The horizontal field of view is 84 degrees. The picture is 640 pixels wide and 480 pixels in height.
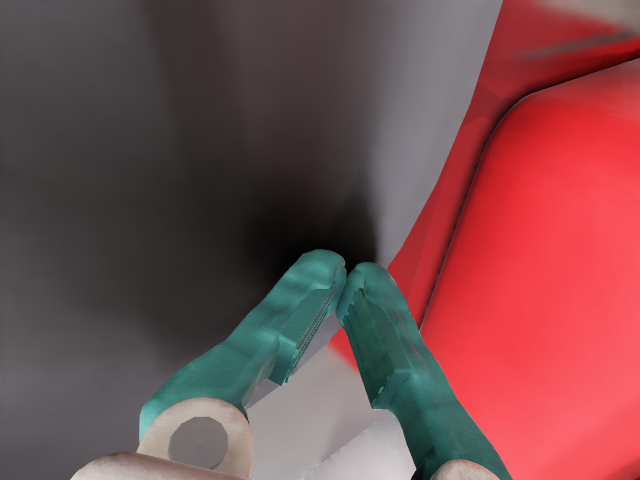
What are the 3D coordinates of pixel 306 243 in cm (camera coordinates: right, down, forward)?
(-0.5, 0.1, 12.0)

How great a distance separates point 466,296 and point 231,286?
160 millimetres

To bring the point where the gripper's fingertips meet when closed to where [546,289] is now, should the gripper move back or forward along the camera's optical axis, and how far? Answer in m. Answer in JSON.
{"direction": "forward", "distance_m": 0.046}

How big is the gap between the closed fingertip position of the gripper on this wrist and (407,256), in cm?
8.7

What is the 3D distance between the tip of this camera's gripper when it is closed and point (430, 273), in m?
0.128

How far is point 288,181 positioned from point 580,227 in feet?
0.408

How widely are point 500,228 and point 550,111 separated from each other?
5.7cm

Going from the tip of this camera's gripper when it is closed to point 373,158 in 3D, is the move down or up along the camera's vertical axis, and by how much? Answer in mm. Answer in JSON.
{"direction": "up", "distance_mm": 40}

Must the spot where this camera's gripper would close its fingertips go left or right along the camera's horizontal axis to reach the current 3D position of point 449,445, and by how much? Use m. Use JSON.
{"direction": "right", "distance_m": 0.019}

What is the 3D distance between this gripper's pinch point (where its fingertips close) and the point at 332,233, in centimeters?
1.7

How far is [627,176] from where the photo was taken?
0.421ft

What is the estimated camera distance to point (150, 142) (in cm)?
7.3

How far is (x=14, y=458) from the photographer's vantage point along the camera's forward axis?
9.0 centimetres

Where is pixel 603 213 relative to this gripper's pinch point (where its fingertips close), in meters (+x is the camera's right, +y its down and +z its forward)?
(0.101, -0.024, 0.014)

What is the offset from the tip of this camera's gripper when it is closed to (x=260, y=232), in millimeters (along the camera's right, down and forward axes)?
(-25, -16, -16)

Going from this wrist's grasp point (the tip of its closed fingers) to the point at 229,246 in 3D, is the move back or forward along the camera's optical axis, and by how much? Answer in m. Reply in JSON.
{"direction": "back", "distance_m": 0.020}

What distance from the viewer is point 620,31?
0.629 feet

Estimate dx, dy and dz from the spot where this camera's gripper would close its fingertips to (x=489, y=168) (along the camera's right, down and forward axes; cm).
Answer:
(7.6, -4.9, 5.3)

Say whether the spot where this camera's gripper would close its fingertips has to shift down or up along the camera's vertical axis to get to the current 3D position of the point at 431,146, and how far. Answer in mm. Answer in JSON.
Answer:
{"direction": "up", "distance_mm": 43}

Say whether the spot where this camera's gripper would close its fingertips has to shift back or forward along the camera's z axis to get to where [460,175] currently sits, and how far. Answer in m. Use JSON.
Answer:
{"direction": "forward", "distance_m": 0.059}
